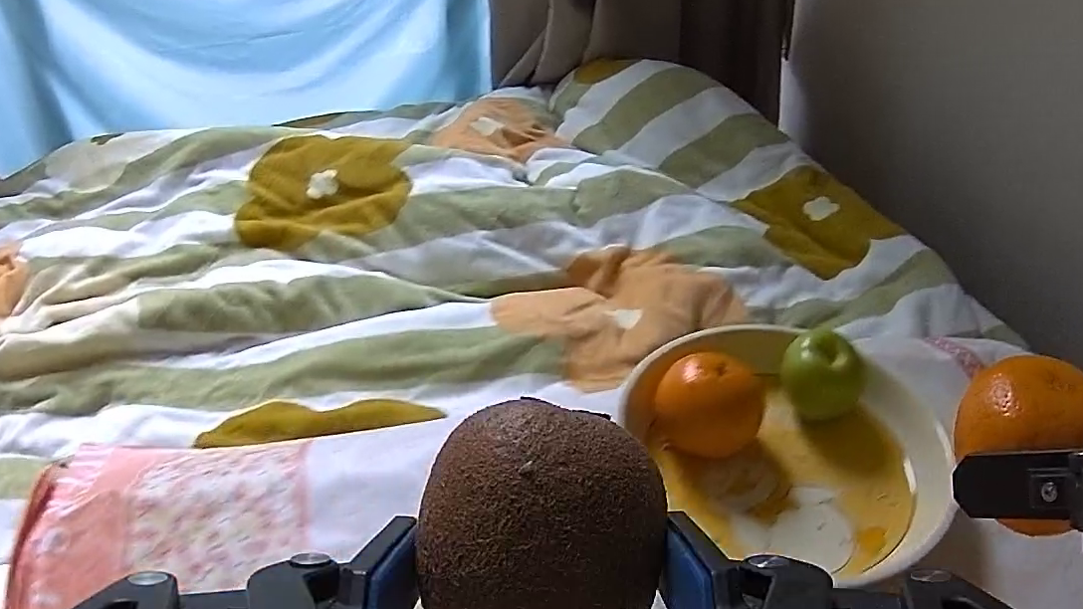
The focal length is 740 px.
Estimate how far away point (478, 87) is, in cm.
151.4
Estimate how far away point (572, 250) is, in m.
0.898
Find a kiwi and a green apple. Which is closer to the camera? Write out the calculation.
Kiwi: at (543, 509), depth ≈ 12.6 cm
Green apple: at (820, 370), depth ≈ 40.8 cm
Compare the depths: 12.6 < 40.8
Answer: kiwi
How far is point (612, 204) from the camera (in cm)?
94.8
